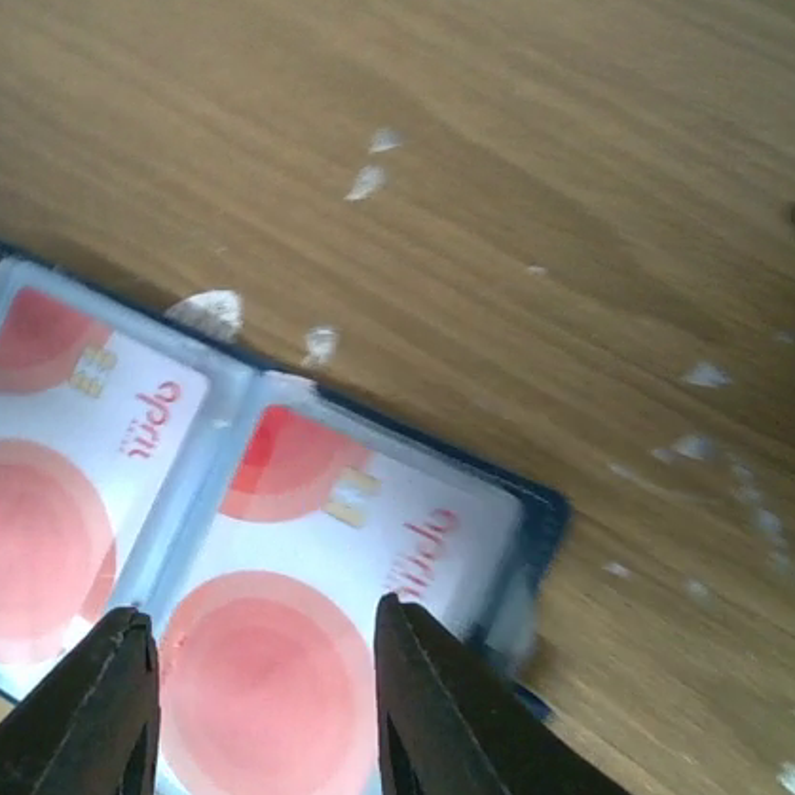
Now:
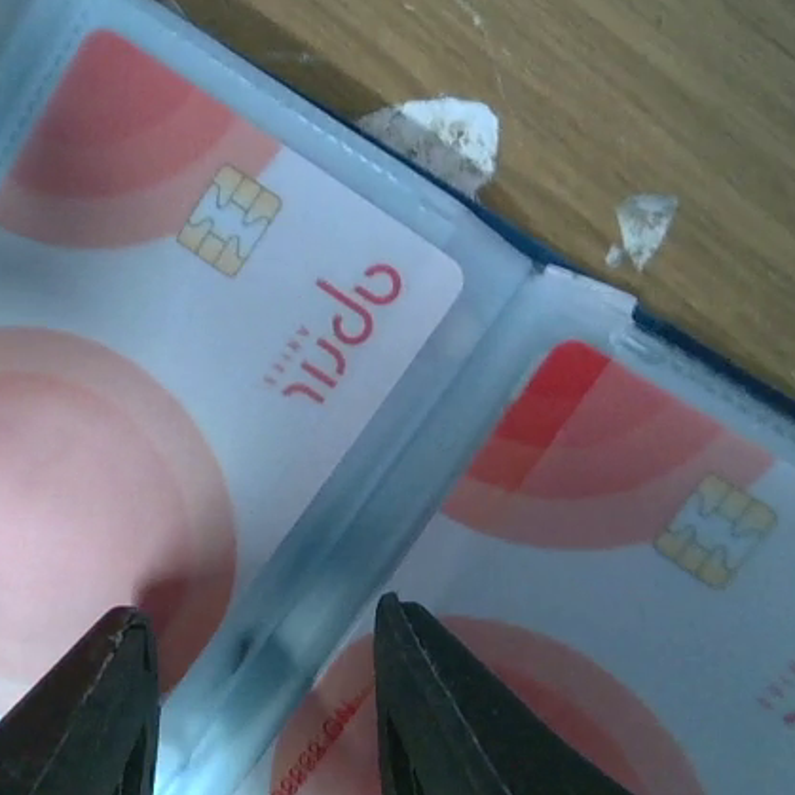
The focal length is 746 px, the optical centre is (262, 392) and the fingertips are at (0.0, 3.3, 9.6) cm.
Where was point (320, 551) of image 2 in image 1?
[157, 540]
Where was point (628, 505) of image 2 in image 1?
[309, 491]
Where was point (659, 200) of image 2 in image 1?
[327, 327]
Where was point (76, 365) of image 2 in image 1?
[25, 455]
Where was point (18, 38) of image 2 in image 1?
out of view
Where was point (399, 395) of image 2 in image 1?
[186, 448]
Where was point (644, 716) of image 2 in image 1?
[333, 608]
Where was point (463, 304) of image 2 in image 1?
[218, 396]
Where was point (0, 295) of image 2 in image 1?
out of view
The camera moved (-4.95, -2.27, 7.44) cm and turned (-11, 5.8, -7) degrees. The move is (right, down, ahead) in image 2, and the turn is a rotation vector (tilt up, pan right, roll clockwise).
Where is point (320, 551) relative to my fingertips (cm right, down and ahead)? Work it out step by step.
Same point in image 1: (157, 540)
Lens distortion: small
Without the rotation = (157, 540) rotated by (11, -5.8, 7) degrees = (72, 378)
Disparity in x = 72 - 320 = -248 px
Pixels from centre = 72 - 262 = -190 px
Depth = (focal length * move right - pixels from centre * move ahead) / disparity = (746 * (-4.95) - (-190) * 7.44) / (-248) = (-3692.7 - (-1413.6)) / (-248) = -2279.1 / (-248) = 9.2 cm
Right of the camera = (x - centre x) * depth / focal length = (320 - 262) * 9.2 / 746 = 0.7 cm
Down from the camera = (y - centre y) * depth / focal length = (551 - 392) * 9.2 / 746 = 2.0 cm
From the fingertips = (right, down, depth) - fingertips = (0.7, 2.0, 9.2) - (0.0, 3.3, 9.6) = (0.7, -1.3, -0.4) cm
Would closing now pinch that exact spot? maybe
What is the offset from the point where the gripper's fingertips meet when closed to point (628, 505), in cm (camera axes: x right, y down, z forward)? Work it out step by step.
Same point in image 1: (309, 491)
Lens distortion: small
Without the rotation = (309, 491) rotated by (11, -5.8, 7) degrees = (230, 348)
Disparity in x = 230 - 628 = -398 px
Pixels from centre = 230 - 262 = -32 px
Depth = (focal length * move right - pixels from centre * move ahead) / disparity = (746 * (-4.95) - (-32) * 7.44) / (-398) = (-3692.7 - (-238.08)) / (-398) = -3454.62 / (-398) = 8.7 cm
Right of the camera = (x - centre x) * depth / focal length = (628 - 262) * 8.7 / 746 = 4.3 cm
Down from the camera = (y - centre y) * depth / focal length = (505 - 392) * 8.7 / 746 = 1.3 cm
From the fingertips = (right, down, depth) - fingertips = (4.3, 1.3, 8.7) - (0.0, 3.3, 9.6) = (4.3, -2.0, -0.9) cm
Would closing now pinch that exact spot? no
